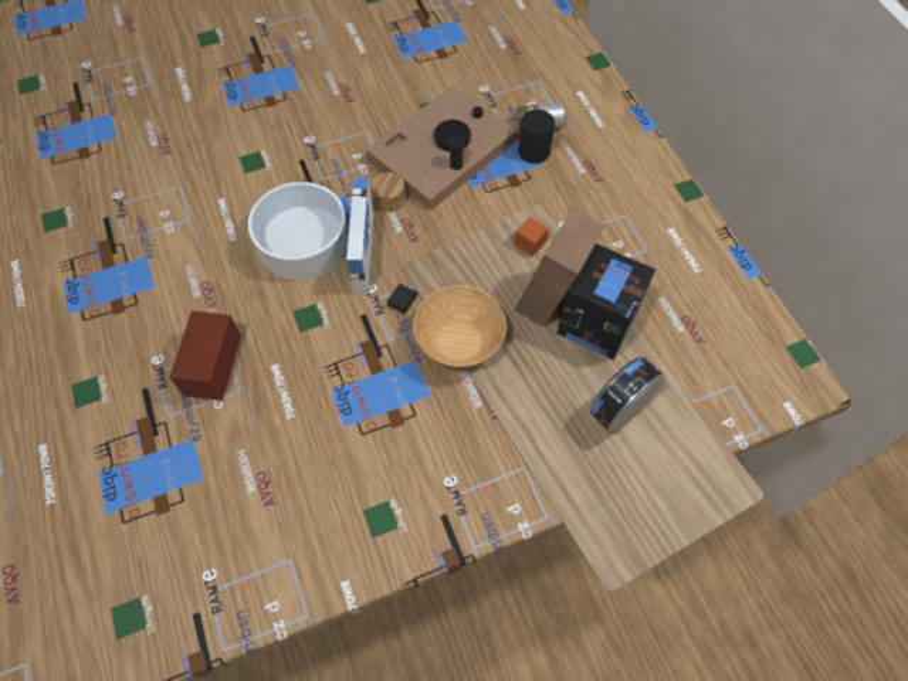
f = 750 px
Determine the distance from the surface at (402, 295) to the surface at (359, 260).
approx. 74 millimeters

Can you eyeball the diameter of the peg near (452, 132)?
approx. 49 millimeters

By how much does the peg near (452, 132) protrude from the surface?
approx. 11 millimeters

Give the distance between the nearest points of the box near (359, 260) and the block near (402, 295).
approx. 31 millimeters

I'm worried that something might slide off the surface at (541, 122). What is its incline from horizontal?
approx. 0°

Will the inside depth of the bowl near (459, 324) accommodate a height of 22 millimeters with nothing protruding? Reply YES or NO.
YES

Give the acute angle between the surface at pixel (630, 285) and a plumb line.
approx. 90°

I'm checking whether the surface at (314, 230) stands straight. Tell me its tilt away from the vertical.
approx. 90°

